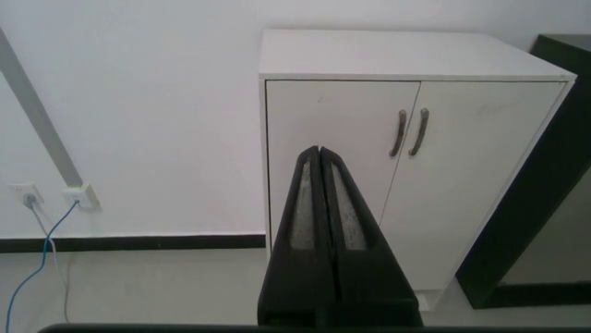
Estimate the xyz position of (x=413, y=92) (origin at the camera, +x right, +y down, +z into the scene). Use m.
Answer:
(0.184, -0.121, 0.467)

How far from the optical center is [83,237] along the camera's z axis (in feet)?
3.34

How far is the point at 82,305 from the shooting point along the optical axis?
0.93 metres

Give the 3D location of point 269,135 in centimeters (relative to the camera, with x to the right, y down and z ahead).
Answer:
(-4.1, -5.6, 48.9)

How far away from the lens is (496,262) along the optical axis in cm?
81.6

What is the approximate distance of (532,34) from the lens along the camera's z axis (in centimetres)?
70.0

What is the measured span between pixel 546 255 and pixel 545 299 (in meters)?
0.34

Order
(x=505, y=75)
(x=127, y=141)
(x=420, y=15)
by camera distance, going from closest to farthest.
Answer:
1. (x=505, y=75)
2. (x=420, y=15)
3. (x=127, y=141)

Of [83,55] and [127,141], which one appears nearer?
[83,55]

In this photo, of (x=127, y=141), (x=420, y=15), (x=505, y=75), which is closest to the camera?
(x=505, y=75)

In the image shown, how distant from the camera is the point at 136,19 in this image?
0.63 m

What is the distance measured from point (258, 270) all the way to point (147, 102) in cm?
62.8

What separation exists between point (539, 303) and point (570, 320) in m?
0.08

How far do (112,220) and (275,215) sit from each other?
0.68 meters

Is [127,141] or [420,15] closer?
[420,15]

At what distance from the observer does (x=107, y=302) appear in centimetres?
94.1

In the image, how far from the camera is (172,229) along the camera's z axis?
1021 millimetres

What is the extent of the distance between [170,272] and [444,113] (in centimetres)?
94.9

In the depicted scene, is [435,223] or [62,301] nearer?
[435,223]

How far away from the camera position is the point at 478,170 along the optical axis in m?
0.58

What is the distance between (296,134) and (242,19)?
1.050 ft

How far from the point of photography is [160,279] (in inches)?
39.24

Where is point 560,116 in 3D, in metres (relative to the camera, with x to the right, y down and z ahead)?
(0.556, -0.113, 0.626)
